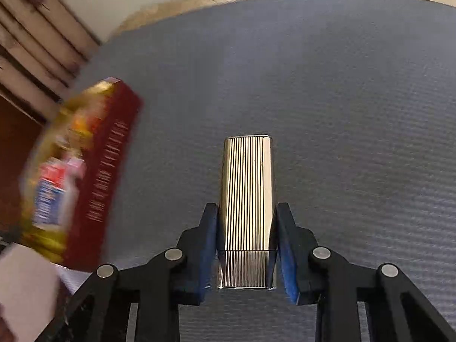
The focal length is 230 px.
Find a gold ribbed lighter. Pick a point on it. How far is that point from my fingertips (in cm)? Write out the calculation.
Where the fingertips would meet: pixel (247, 214), depth: about 12.9 cm
Gold ribbed lighter: pixel (247, 189), depth: about 11.0 cm
Forward = object depth - fingertip depth = 11.0 - 12.9 = -1.9 cm
Right of the fingertips: about 0.0 cm
Down from the fingertips: about -1.8 cm
Straight-line distance = sqrt(forward^2 + right^2 + down^2) = sqrt((-1.9)^2 + 0.0^2 + (-1.8)^2) = 2.6 cm
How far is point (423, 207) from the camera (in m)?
0.128
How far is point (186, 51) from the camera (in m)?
0.325
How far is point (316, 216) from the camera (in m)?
0.157
